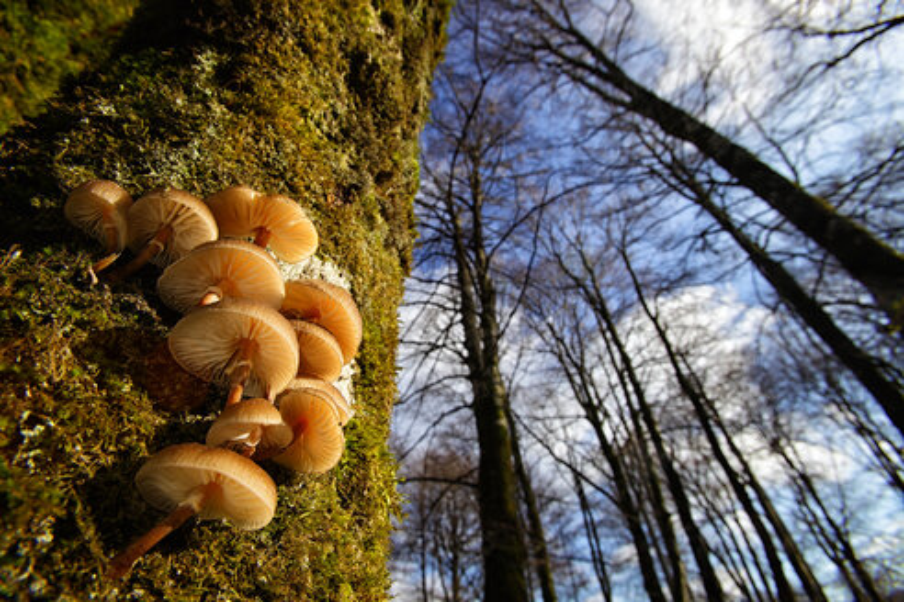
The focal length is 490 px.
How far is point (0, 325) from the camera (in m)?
0.144
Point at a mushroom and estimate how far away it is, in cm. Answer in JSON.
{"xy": [199, 494], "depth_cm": 14.8}
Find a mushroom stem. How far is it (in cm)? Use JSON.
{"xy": [160, 531], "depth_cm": 13.6}
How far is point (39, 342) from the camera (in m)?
0.145
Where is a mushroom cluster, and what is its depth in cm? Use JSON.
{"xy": [234, 345], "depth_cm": 19.5}
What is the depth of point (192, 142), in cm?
21.3
